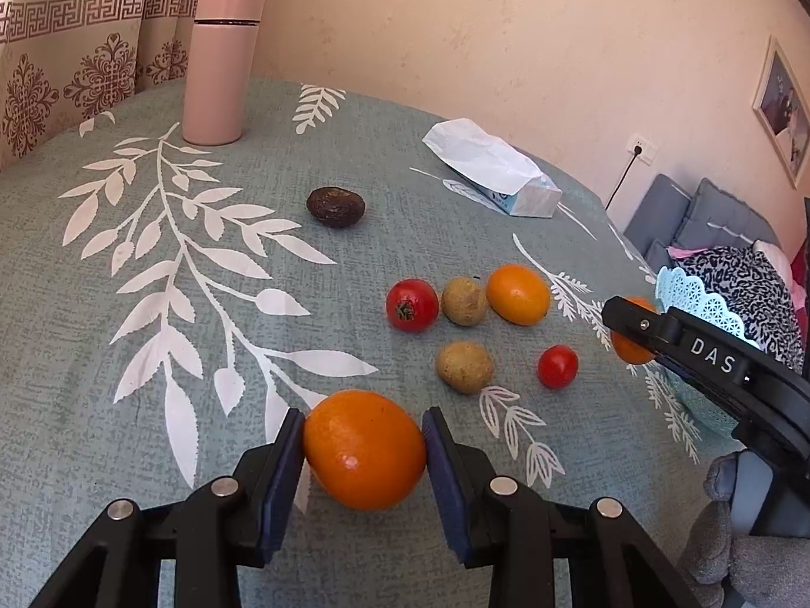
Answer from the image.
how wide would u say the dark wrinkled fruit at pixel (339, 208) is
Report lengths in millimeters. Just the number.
39

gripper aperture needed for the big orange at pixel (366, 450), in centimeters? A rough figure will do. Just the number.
3

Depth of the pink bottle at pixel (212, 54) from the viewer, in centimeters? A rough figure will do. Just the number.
24

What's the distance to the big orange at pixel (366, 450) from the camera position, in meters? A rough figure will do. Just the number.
0.10

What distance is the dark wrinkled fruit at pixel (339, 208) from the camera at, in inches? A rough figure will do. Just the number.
9

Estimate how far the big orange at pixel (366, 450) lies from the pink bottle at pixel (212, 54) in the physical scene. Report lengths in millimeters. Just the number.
340

